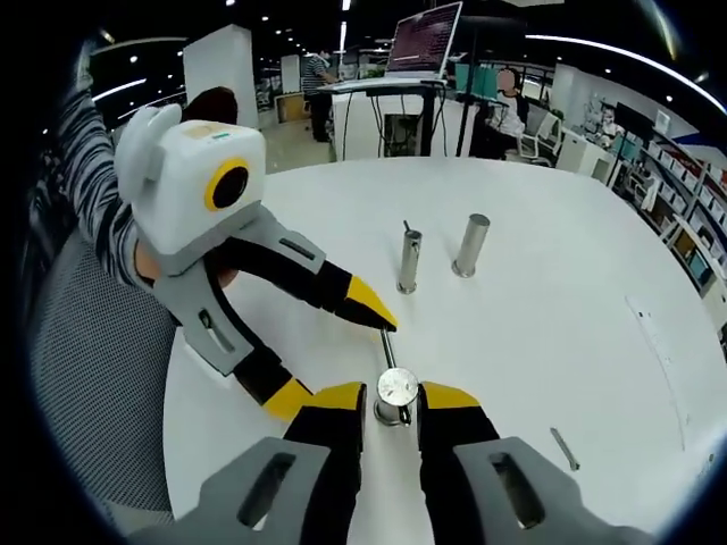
> Which is the far one, the spot at (370, 82) or the spot at (416, 254)? Use a full sentence.
Of the spot at (370, 82) and the spot at (416, 254), the more remote from the camera is the spot at (370, 82).
> What's the camera depth reading for the spot at (449, 336)? Tell me briefly.
The spot at (449, 336) sits 18.9 cm from the camera.
> Depth to the spot at (307, 326), please. Use a full sentence.
The estimated depth of the spot at (307, 326) from the camera is 19.5 cm.
> I'm wondering how far the spot at (408, 336) is from the spot at (449, 336). Use a full sentence.
Measured in 3D, the distance from the spot at (449, 336) to the spot at (408, 336) is 3.4 cm.
> Please report the distance between the lens and the spot at (435, 84). Use a full sentence.
The spot at (435, 84) lies at roughly 36.8 cm from the camera.
> Which is farther away in this picture, the spot at (375, 206) or the spot at (408, 336)? Use a full sentence.
Depth comparison of the spot at (375, 206) and the spot at (408, 336): the farther is the spot at (375, 206).
> how far away is the spot at (435, 84) from the spot at (375, 206)
Use a full sentence.
The vector from the spot at (375, 206) to the spot at (435, 84) has a length of 32.7 cm.
